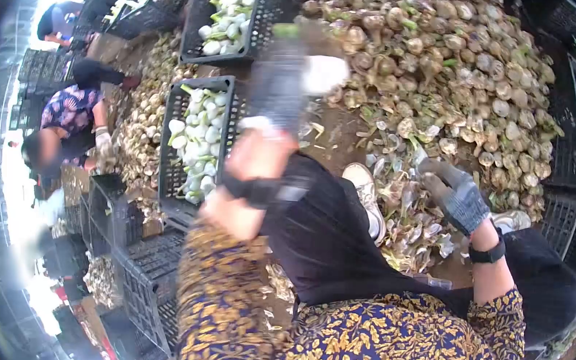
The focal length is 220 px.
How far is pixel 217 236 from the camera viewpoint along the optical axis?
23.1 cm

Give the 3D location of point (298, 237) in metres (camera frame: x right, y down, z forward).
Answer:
(0.015, 0.088, 0.335)

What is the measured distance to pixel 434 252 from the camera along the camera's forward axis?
56.9 centimetres

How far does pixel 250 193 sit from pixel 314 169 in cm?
16.2

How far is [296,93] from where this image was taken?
0.192 metres

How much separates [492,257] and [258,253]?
316 millimetres

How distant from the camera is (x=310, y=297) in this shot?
1.174 feet

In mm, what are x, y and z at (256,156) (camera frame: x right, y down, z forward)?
(-30, -23, 209)

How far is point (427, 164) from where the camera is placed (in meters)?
0.283

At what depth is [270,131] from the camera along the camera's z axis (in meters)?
0.199

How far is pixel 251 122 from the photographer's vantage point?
196mm

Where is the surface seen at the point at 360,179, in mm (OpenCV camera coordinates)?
(204, -3, 607)

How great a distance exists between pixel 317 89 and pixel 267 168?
94 mm

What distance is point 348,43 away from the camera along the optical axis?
54.2 centimetres

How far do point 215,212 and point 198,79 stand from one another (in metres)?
0.527

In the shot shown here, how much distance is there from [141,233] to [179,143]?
86.2cm

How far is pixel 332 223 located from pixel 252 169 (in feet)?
0.571

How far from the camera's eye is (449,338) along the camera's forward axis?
15.7cm
